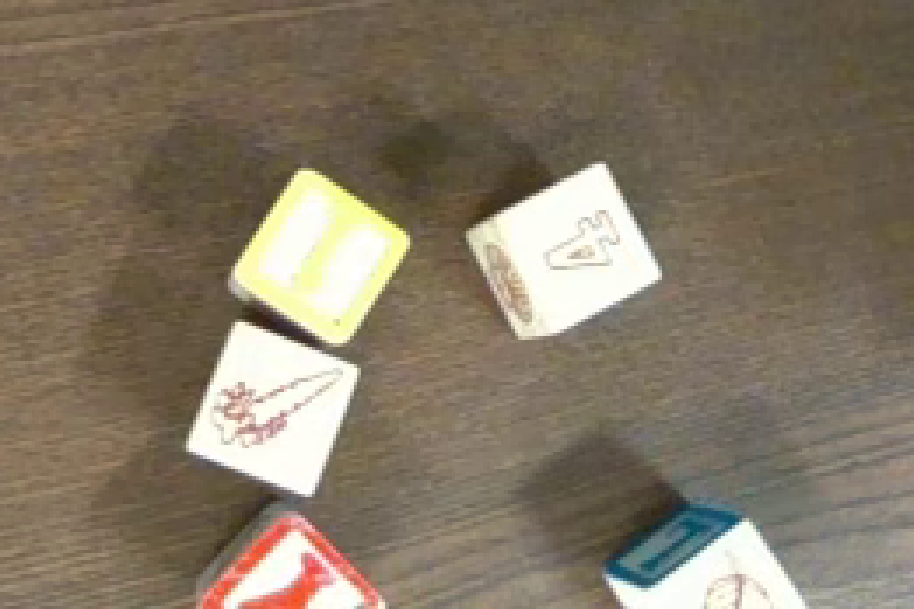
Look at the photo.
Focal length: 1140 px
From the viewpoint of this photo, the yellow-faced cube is 25.2 cm away.
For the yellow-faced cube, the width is 3.1 cm.
